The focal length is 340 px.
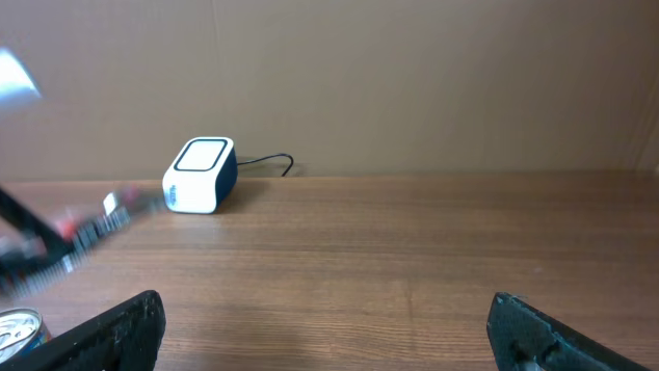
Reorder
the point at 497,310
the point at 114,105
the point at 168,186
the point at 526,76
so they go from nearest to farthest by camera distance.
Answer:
1. the point at 497,310
2. the point at 168,186
3. the point at 526,76
4. the point at 114,105

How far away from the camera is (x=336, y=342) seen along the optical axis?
0.305 m

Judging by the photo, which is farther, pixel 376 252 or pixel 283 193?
pixel 283 193

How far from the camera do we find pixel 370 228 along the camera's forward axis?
0.473 m

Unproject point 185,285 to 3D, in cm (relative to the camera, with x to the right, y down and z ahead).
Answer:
(-16.4, 11.4, 38.2)

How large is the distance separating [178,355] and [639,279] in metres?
0.473

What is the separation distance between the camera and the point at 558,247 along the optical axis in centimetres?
41.4

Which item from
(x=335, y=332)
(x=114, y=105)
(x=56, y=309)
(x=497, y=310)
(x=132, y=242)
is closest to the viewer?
(x=497, y=310)

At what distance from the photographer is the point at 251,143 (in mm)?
641

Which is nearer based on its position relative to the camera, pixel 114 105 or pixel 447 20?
pixel 447 20

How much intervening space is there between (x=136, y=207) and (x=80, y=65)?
51.2 cm

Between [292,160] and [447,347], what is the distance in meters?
0.439

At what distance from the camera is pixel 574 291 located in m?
0.347

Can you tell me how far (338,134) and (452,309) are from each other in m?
0.377

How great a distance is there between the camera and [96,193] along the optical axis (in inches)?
24.20

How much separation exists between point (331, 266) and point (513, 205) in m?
0.308

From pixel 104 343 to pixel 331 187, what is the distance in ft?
1.724

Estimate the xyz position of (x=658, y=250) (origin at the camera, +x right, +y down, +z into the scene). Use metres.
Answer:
(0.389, 0.077, 0.400)

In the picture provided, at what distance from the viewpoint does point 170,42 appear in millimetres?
570

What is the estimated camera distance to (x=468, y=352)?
11.37 inches

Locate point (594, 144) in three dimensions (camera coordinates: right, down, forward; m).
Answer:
(0.475, -0.073, 0.604)

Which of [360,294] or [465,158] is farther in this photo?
[465,158]

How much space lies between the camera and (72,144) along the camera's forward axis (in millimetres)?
657
